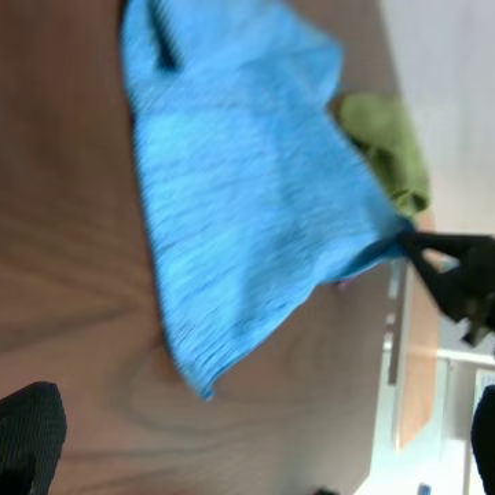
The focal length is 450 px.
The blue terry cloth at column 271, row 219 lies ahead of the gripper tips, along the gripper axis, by 0.265 m.
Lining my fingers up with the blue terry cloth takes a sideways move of 0.006 m to the right.
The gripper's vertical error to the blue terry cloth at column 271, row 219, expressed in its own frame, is 0.066 m down.
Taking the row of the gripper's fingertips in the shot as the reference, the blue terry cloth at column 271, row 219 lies above it.
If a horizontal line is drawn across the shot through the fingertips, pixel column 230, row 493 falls below it.
